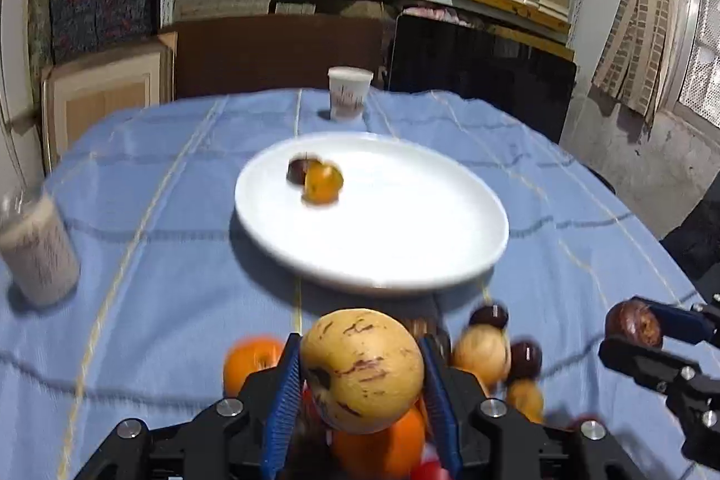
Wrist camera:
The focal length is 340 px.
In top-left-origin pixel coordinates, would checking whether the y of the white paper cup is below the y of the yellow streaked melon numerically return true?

yes

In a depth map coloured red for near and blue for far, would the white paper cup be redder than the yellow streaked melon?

no

